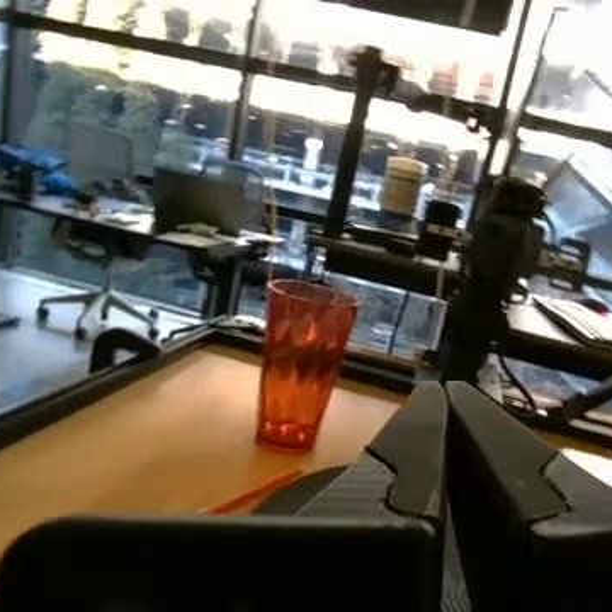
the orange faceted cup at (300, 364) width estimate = 7.5cm
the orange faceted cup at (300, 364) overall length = 17.3cm
